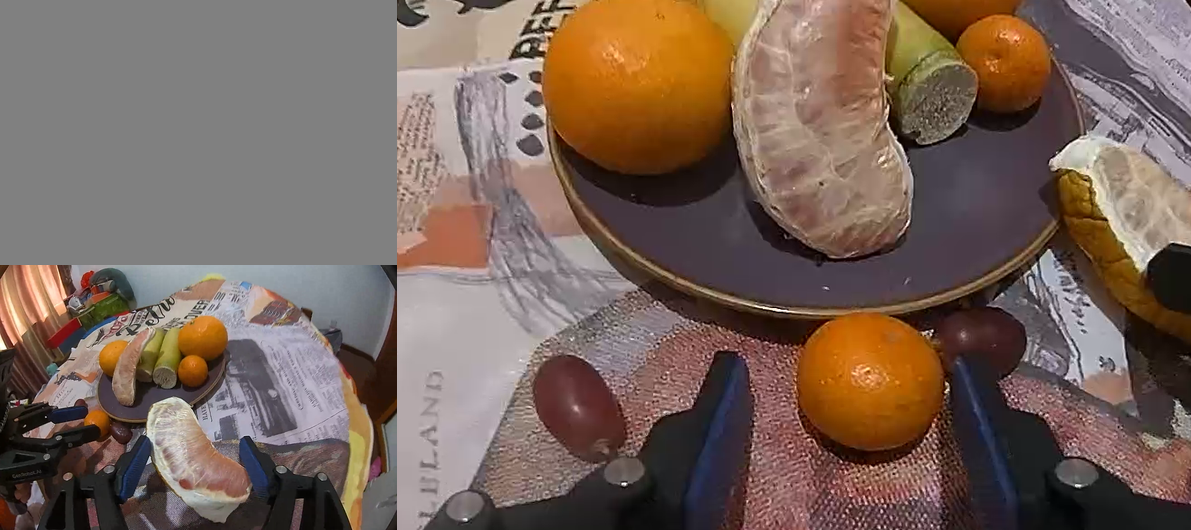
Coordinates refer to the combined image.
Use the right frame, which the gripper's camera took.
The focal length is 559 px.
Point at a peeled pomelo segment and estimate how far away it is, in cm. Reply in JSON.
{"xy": [830, 95], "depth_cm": 14.8}
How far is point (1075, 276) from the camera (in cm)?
16.5
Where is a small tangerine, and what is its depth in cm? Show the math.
Location: (871, 381)
Edge pixels: (863, 452), (876, 314)
Size in pixels = sqrt((876 - 863)^2 + (452 - 314)^2) = 139 px
Actual size: about 3.1 cm
Depth = focal length * actual size / size in pixels = 559 * 3.1 / 139 = 12.5 cm
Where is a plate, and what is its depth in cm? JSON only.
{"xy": [689, 222], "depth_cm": 16.1}
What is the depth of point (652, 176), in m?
0.17
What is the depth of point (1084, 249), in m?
0.16
